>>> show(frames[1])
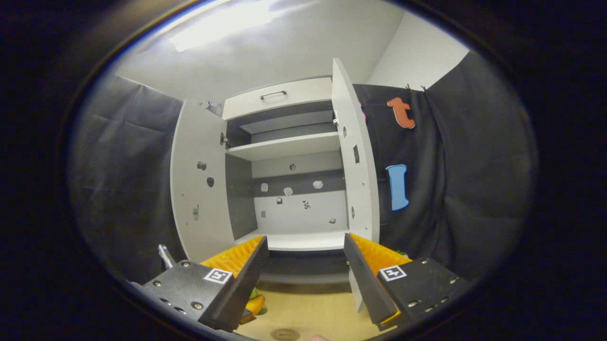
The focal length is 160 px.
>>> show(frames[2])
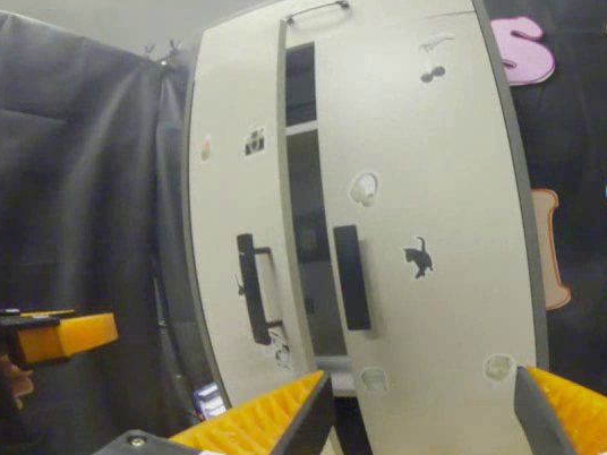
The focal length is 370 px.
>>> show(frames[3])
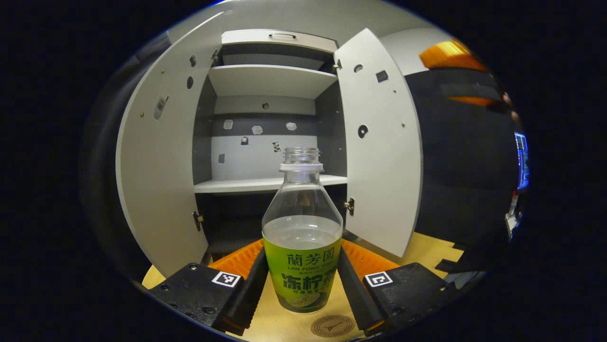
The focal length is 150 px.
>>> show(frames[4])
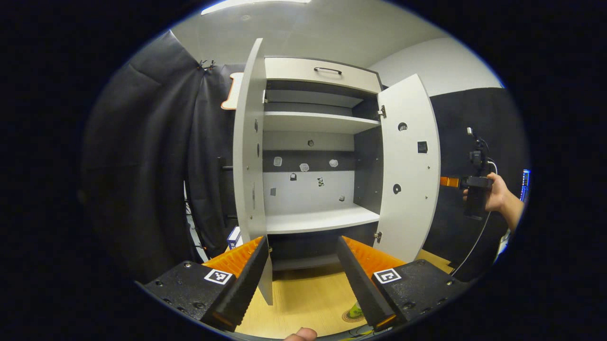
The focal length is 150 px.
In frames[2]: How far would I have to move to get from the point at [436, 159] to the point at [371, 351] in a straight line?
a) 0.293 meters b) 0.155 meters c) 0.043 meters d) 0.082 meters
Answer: a)
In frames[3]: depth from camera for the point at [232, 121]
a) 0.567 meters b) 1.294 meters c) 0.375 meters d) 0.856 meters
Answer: a)
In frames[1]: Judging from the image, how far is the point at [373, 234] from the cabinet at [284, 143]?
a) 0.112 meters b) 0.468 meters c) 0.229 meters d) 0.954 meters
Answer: b)
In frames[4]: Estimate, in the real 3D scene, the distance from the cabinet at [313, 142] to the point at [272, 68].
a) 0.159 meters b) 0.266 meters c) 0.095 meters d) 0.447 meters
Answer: d)
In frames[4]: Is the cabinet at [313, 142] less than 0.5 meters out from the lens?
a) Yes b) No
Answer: b)
